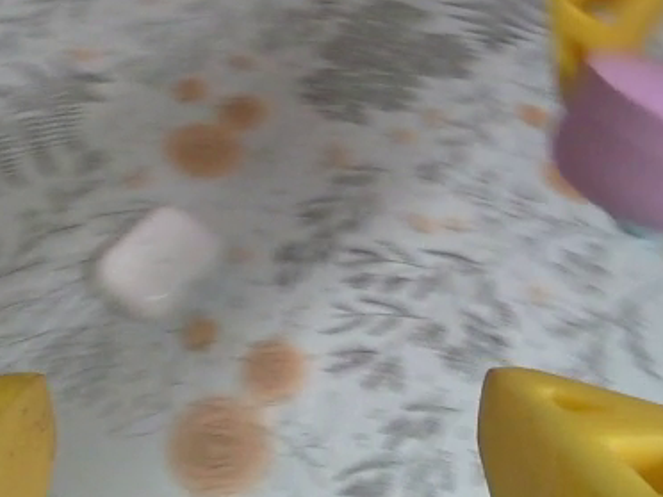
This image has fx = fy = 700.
What would it take, sideways and vertically, for the arm to point at the pink charging case @ (656,143)?
(A) 7.5 centimetres left and 1.6 centimetres up (B) 7.5 centimetres right and 1.6 centimetres up
(B)
